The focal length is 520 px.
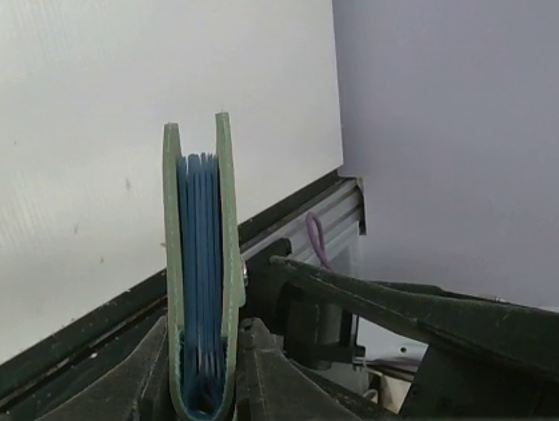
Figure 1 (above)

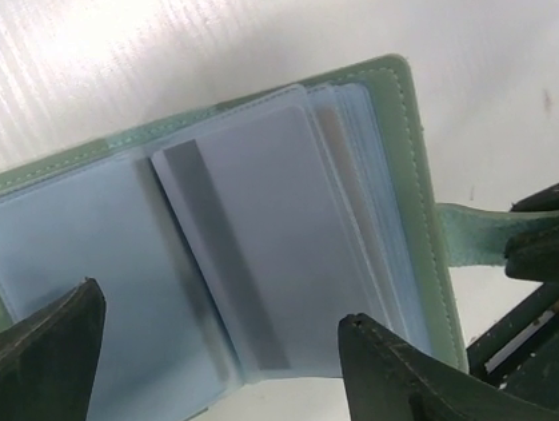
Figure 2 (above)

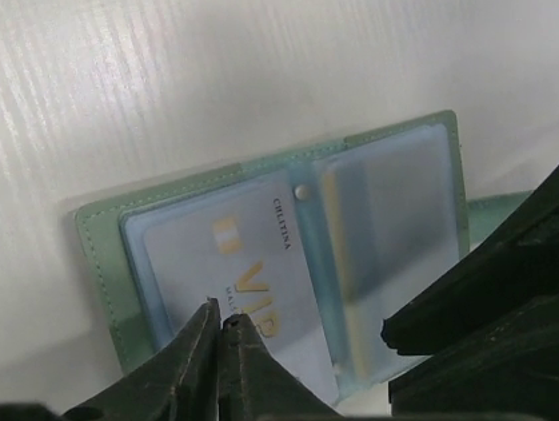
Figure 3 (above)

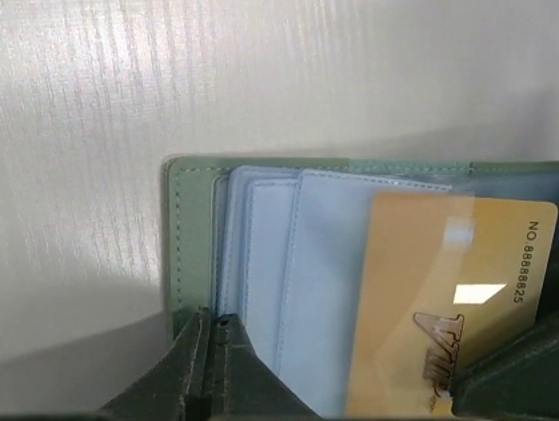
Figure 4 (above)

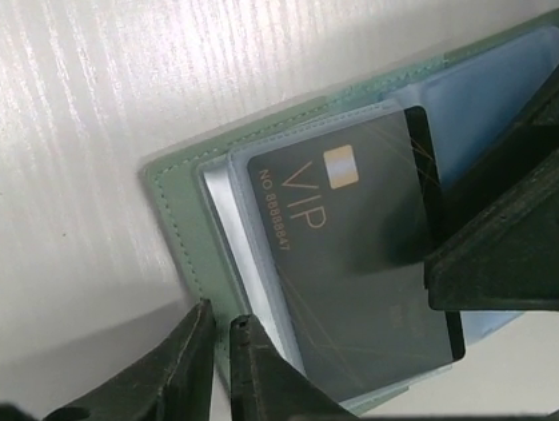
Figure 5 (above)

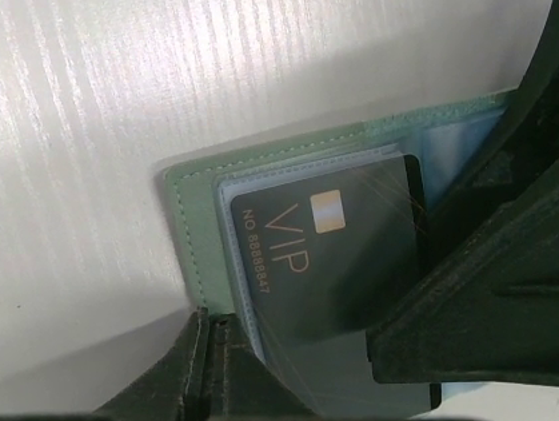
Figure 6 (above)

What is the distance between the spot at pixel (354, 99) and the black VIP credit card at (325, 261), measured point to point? 50 mm
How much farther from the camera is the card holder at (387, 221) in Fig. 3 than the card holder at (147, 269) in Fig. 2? 42 mm
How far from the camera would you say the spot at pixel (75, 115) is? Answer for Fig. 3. 156 mm
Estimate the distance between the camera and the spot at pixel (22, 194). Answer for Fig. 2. 149 mm
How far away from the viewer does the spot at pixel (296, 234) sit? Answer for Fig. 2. 156 mm
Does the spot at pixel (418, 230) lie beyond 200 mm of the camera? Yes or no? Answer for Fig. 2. no
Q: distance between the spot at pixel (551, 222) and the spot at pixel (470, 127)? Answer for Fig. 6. 50 mm
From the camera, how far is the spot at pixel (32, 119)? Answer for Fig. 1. 360 mm
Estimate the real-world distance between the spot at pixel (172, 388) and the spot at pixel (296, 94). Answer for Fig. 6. 97 mm
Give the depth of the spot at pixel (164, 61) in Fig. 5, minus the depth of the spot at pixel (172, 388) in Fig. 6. 57 mm
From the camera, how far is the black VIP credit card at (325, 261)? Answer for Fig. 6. 153 mm
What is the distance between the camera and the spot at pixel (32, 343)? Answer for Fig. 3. 151 mm
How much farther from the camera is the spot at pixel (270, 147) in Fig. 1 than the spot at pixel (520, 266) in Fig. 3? 462 mm
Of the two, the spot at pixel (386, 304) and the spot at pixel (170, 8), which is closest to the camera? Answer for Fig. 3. the spot at pixel (170, 8)
